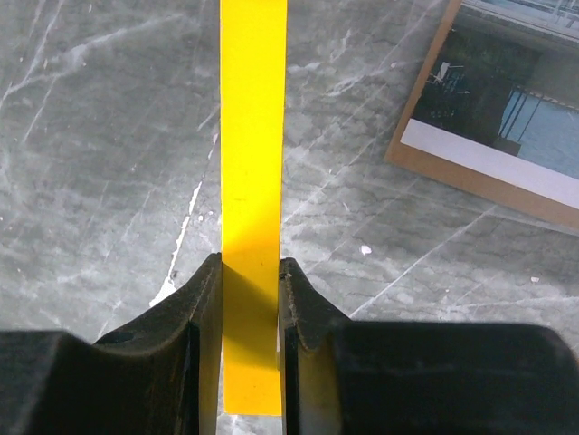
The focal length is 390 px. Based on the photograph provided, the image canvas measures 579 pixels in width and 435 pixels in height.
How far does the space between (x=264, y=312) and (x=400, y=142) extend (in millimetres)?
141

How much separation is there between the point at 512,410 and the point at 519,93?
222 millimetres

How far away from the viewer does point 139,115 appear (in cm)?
26.0

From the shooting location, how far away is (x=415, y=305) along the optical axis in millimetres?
253

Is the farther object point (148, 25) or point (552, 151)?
point (148, 25)

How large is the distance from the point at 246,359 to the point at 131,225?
179 mm

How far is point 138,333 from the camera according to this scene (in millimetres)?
75

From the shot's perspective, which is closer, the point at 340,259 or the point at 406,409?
the point at 406,409

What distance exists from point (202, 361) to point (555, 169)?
0.21 m

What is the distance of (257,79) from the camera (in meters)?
0.11

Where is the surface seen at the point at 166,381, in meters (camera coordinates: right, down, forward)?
(-0.020, 0.026, 0.061)

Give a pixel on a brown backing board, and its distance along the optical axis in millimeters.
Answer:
[506,196], 225 millimeters

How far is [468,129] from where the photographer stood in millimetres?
219

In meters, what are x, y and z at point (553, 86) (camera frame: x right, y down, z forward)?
(0.136, -0.067, 0.206)

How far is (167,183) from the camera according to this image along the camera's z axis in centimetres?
26.8

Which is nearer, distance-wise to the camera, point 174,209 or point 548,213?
point 548,213

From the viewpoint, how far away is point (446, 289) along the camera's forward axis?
0.25m

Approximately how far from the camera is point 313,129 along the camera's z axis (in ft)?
0.79
